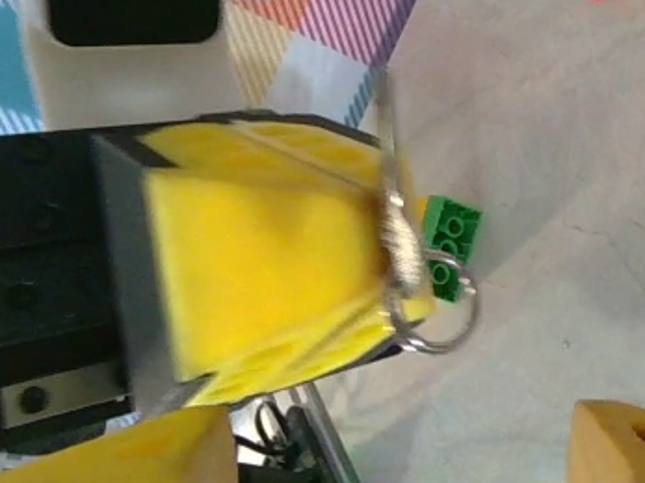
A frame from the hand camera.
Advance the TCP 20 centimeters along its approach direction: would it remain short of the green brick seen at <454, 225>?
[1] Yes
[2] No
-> [1]
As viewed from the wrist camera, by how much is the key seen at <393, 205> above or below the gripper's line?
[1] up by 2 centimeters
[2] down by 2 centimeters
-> [1]
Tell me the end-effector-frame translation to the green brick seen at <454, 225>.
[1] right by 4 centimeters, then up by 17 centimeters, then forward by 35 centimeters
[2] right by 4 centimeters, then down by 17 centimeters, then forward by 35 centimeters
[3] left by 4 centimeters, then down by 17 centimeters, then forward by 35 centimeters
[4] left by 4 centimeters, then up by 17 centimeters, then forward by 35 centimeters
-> [2]
